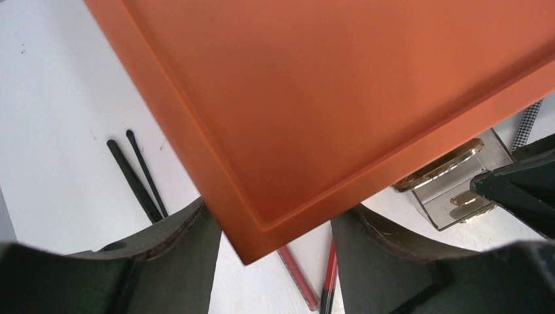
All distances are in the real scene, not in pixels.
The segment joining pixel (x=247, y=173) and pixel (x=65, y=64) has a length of 15.9in.
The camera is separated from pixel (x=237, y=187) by 4.0in.
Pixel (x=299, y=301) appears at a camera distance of 12.9in.
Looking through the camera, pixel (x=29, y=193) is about 15.5in away.
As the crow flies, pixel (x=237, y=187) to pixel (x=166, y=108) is 1.6in.
